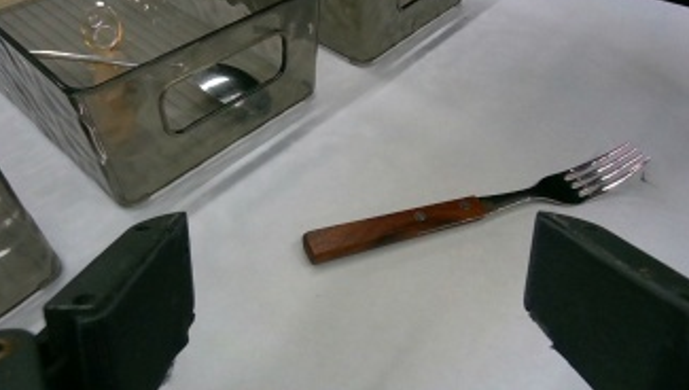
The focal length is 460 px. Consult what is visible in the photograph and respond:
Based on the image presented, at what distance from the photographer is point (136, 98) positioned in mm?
203

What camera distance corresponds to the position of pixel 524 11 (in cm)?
42.0

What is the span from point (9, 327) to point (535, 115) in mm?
325

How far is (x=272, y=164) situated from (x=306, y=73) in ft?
0.218

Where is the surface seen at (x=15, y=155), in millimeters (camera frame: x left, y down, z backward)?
(191, -23, -258)

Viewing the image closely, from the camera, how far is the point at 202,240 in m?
0.231

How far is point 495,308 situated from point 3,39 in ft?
0.859

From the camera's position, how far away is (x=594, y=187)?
27.7cm

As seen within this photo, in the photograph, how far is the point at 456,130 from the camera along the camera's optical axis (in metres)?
0.305

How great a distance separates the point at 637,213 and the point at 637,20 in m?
0.250

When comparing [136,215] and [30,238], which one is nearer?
[30,238]

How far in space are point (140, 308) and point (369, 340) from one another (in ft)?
0.477

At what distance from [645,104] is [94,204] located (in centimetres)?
37.1

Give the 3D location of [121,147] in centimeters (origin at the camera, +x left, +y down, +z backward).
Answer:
(10.5, -2.3, -21.3)

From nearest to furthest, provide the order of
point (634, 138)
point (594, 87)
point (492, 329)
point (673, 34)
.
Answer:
point (492, 329) → point (634, 138) → point (594, 87) → point (673, 34)

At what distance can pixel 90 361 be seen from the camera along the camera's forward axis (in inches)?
2.43

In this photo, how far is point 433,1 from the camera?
37.5cm

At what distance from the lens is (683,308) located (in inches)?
2.59

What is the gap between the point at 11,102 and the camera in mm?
287

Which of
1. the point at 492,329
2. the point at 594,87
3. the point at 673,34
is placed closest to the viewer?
the point at 492,329

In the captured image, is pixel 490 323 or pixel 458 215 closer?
pixel 490 323

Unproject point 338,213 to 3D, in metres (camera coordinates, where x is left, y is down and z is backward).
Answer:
(0.004, 0.010, -0.250)

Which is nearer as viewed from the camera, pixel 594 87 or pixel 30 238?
pixel 30 238
